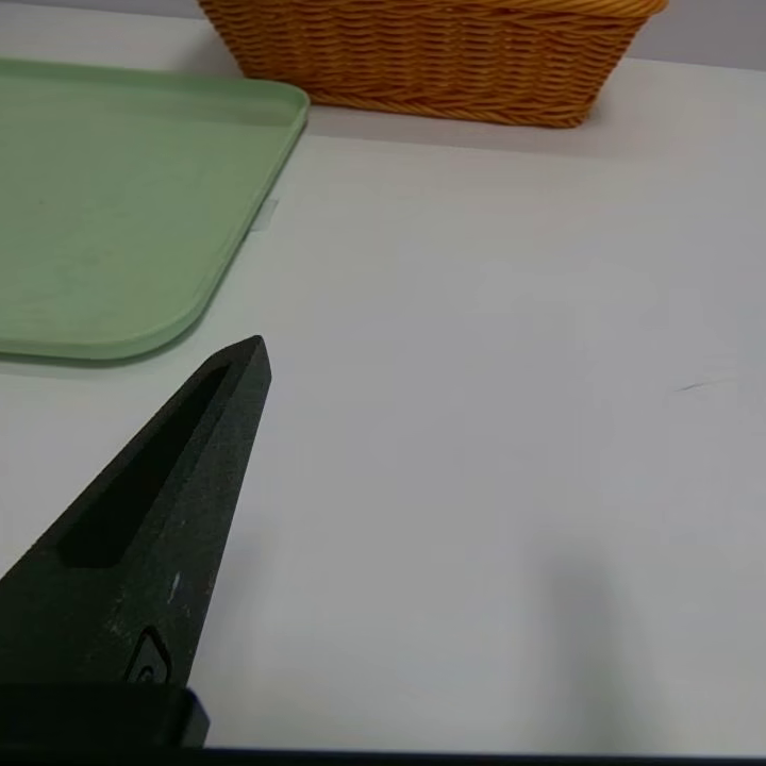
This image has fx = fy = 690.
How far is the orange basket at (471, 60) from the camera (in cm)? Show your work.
Physical size ≈ 23.3 cm
Edge pixels: (239, 63), (615, 63)
Size in the image = 615 - 239 = 376 px
Distance from the camera = focal length × physical size / size in the image = 690 × 23.3 / 376 = 42.8 cm
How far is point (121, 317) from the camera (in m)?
0.279
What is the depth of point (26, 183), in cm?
34.9
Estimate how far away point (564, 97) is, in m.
0.431
